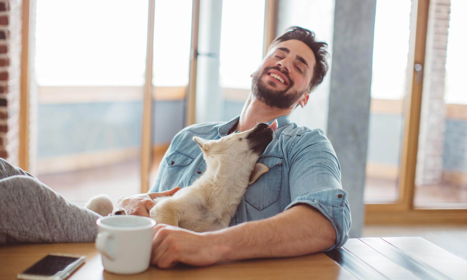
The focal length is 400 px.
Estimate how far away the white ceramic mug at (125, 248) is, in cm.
72.2
